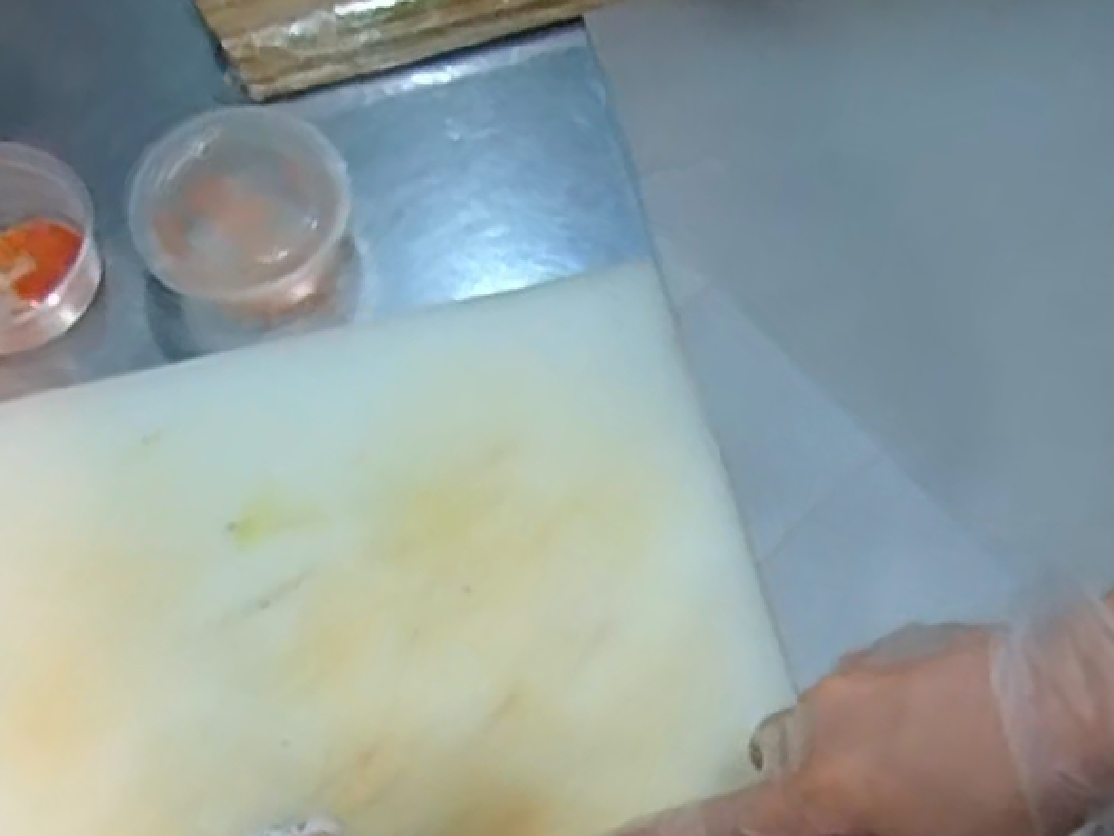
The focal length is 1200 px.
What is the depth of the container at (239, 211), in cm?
61.3
